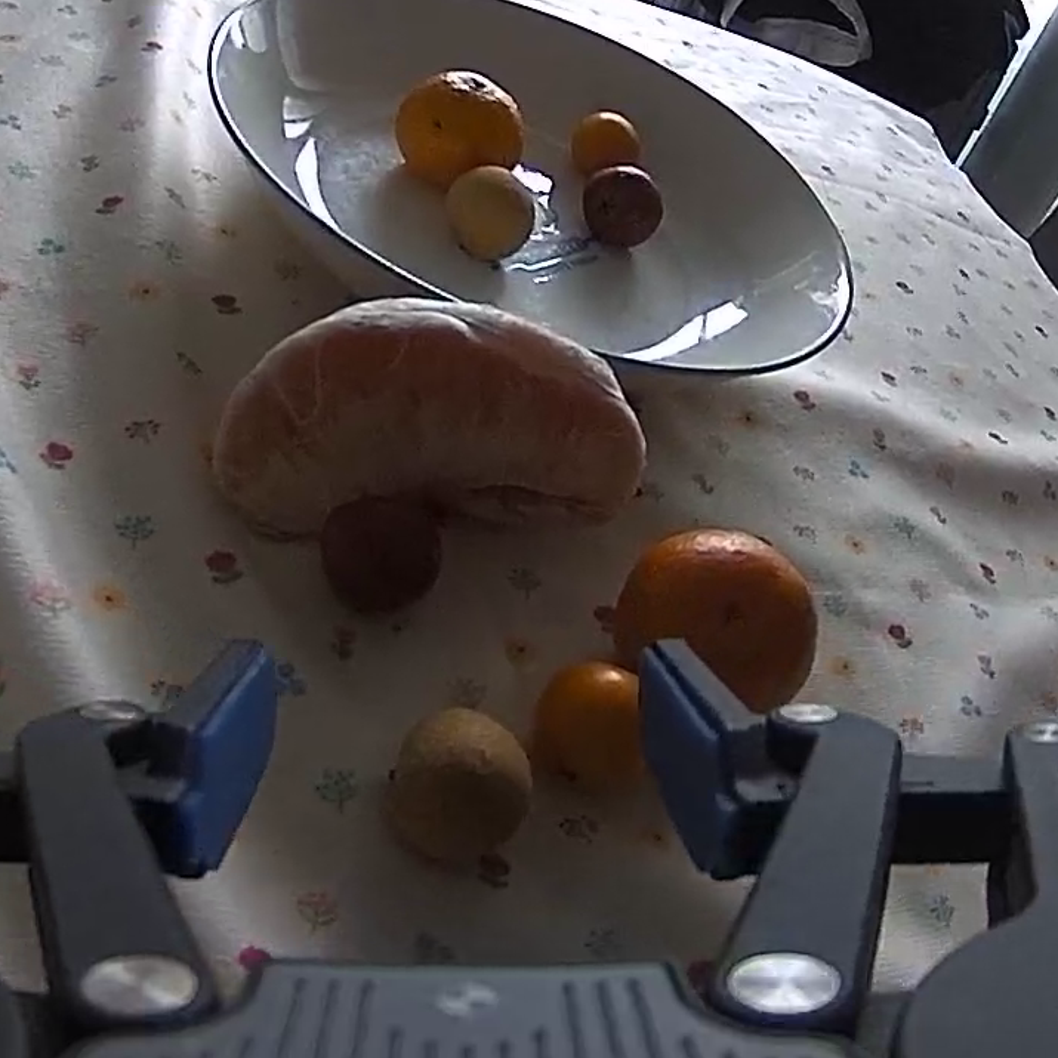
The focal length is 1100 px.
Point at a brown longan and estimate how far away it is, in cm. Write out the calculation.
Pixel: (459, 784)
Edge pixels: (395, 762), (526, 817)
Size in pixels = √((526 - 395)² + (817 - 762)²) = 142 px
Physical size ≈ 2.5 cm
Distance from the camera = focal length · physical size / size in pixels = 1100 · 2.5 / 142 = 19.4 cm
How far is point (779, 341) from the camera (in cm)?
30.5
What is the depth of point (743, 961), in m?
0.061
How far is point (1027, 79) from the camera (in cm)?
126.7
